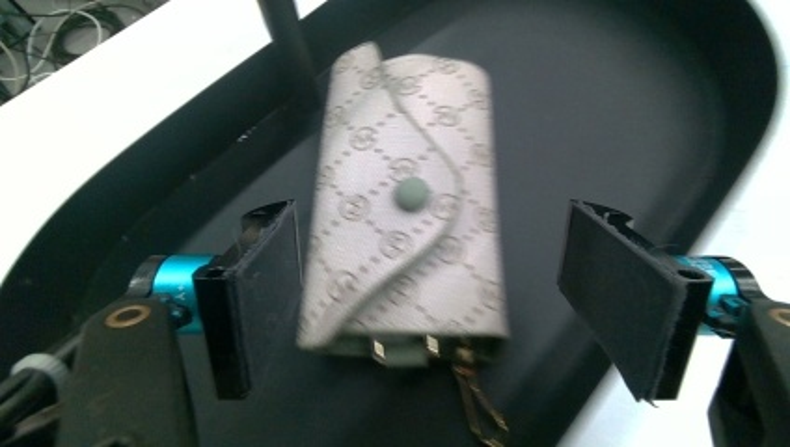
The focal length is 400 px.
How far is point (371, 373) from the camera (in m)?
0.130
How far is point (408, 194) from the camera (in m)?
0.121
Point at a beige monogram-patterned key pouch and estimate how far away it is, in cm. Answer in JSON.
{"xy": [405, 300], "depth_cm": 11.5}
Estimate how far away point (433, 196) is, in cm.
12.2
